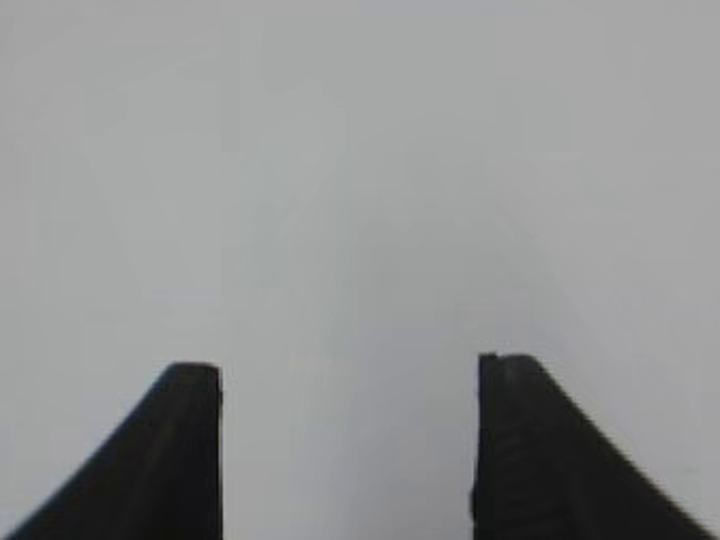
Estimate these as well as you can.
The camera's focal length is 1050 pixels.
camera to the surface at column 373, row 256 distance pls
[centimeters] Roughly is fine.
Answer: 41 cm
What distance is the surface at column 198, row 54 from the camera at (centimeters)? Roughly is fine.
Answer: 47 cm
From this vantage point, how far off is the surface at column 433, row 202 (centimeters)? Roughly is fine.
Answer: 42 cm
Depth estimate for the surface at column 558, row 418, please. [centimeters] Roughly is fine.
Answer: 10 cm
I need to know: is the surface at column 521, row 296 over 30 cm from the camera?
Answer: yes
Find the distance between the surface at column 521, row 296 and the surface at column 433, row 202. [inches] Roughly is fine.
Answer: 2 in
